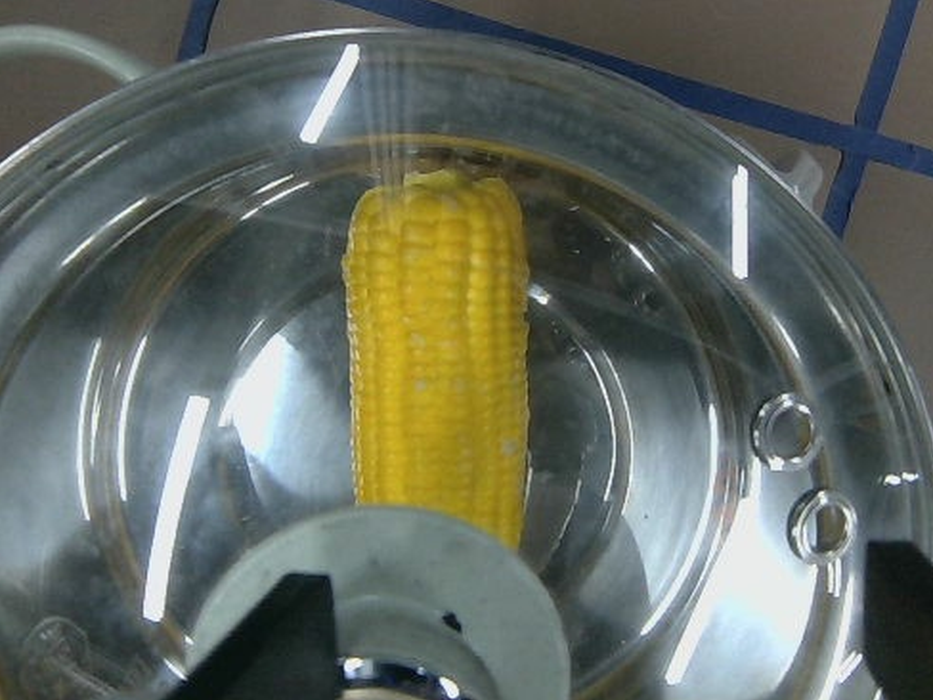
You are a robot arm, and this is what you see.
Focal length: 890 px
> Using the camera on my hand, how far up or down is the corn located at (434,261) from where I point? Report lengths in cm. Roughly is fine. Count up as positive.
5
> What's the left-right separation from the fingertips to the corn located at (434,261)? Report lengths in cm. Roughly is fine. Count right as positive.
-3
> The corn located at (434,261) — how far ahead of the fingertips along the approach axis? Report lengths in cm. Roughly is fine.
7
